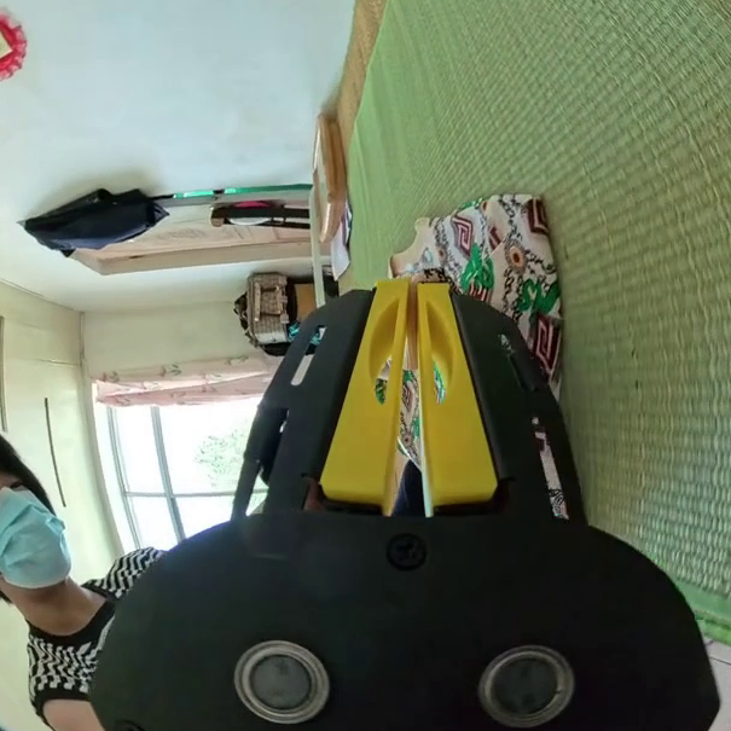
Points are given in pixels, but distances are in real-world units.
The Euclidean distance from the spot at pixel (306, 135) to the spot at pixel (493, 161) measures 1190 mm.
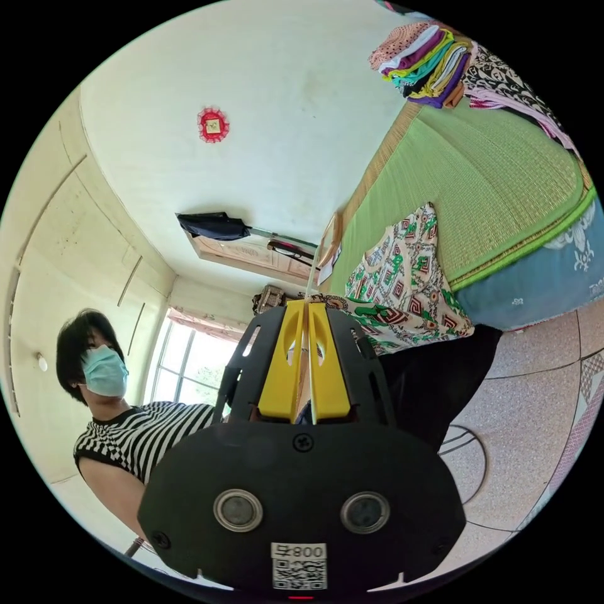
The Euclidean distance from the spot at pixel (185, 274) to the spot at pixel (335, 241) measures 3354 mm.
